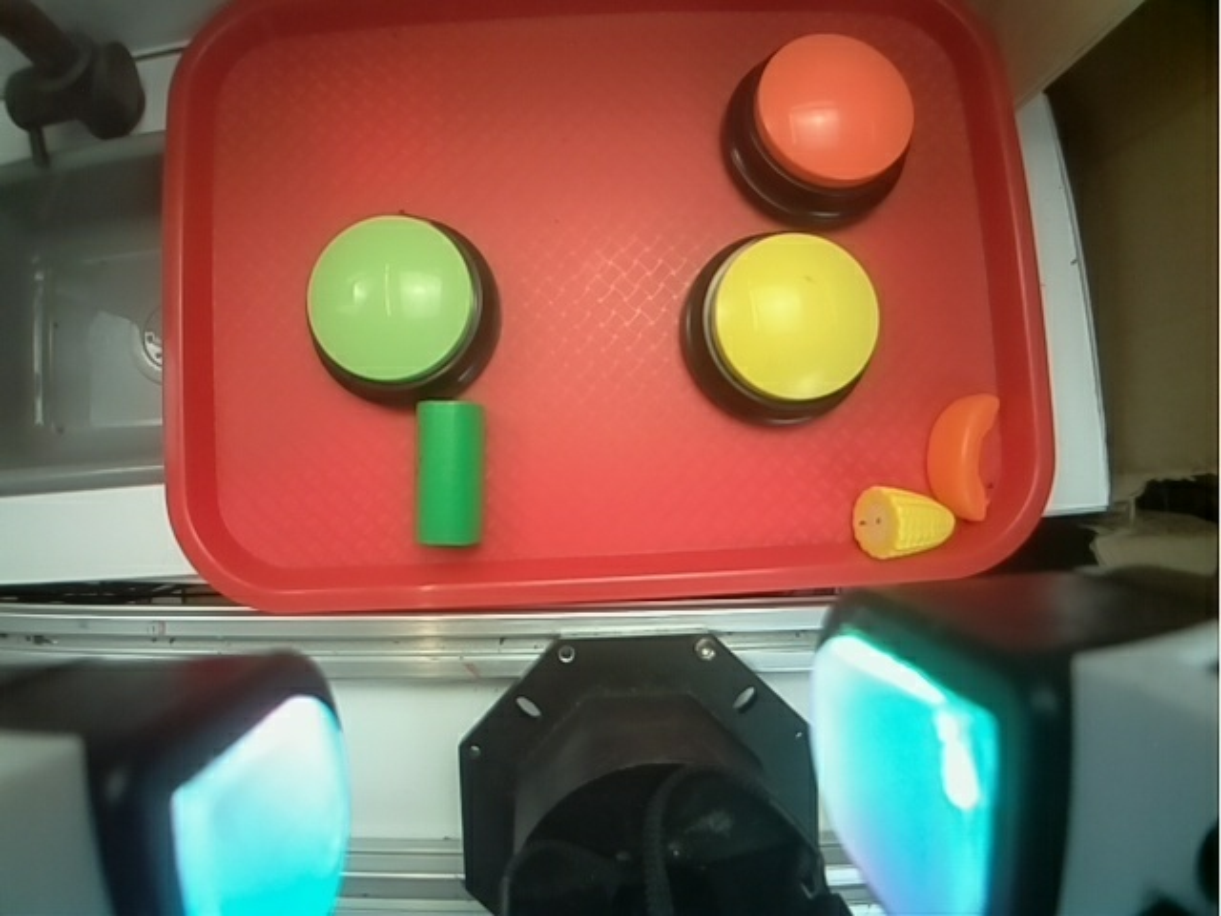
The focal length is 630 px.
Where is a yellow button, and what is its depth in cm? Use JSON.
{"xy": [792, 317], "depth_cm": 26.6}
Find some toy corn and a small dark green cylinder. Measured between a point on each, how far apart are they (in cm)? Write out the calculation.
Toy corn: at (901, 521), depth: about 27.9 cm
Small dark green cylinder: at (449, 472), depth: about 26.8 cm
Difference across the image: about 20.2 cm
Depth difference = 27.9 - 26.8 = 1.1 cm
Total distance = sqrt(difference across the image^2 + depth difference^2) = sqrt(20.2^2 + 1.1^2) = 20.2 cm
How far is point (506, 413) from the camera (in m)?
0.302
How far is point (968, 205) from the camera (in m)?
0.311
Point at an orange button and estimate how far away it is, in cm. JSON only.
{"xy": [834, 113], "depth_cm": 27.1}
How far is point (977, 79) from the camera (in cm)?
30.6
